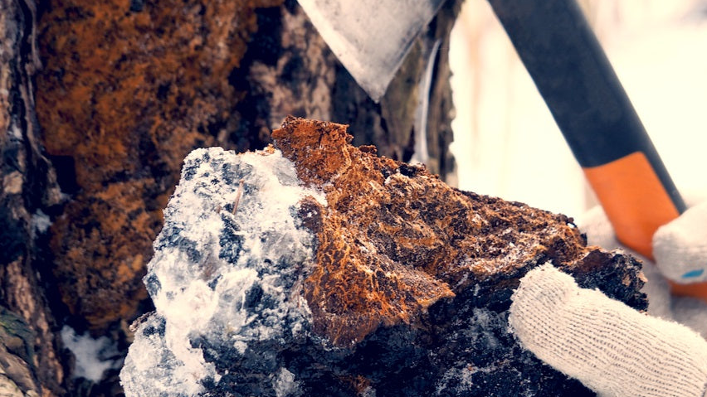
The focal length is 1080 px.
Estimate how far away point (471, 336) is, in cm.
35.5
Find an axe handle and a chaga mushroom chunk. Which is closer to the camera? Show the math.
Axe handle: pixel (589, 102), depth ~ 42.7 cm
Chaga mushroom chunk: pixel (338, 325), depth ~ 32.7 cm
Depths: 32.7 < 42.7
Answer: chaga mushroom chunk
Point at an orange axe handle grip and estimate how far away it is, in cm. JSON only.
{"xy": [646, 215], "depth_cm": 44.8}
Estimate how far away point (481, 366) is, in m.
0.356
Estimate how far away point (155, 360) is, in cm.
34.7
